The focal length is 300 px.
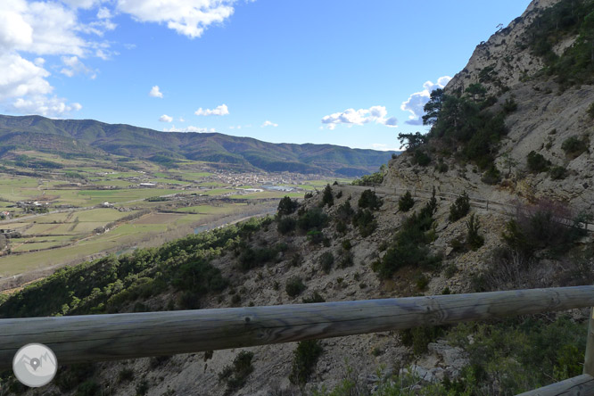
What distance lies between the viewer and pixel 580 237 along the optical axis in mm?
9688

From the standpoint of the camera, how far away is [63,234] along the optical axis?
75.2 metres

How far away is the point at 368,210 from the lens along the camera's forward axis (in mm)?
21250

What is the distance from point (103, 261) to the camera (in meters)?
38.0

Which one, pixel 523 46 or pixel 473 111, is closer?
pixel 473 111

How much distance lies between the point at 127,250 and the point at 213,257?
151 feet

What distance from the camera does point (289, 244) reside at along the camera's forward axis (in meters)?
22.5

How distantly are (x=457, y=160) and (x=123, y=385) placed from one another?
24623 millimetres

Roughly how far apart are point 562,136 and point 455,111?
32.6 feet

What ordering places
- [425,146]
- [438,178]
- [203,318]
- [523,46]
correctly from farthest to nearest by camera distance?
[523,46] > [425,146] > [438,178] > [203,318]

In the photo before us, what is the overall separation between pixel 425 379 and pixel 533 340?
6.20 ft

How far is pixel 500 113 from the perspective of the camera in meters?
23.0

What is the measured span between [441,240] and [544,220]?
13.9 feet

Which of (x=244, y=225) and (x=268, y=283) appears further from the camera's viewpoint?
(x=244, y=225)

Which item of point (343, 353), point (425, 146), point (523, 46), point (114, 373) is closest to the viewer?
point (343, 353)

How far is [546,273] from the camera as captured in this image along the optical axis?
8.23 meters

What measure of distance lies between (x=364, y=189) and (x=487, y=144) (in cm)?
977

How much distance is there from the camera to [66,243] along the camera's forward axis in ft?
221

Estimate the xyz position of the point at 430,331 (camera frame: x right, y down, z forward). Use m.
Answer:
(3.28, 3.28, 7.29)

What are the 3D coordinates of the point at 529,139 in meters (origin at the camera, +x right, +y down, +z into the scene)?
(15.01, -3.77, 19.12)

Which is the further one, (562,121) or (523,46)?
(523,46)

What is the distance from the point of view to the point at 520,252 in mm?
9656

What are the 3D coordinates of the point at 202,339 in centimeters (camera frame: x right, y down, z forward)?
(-43, 64, 134)
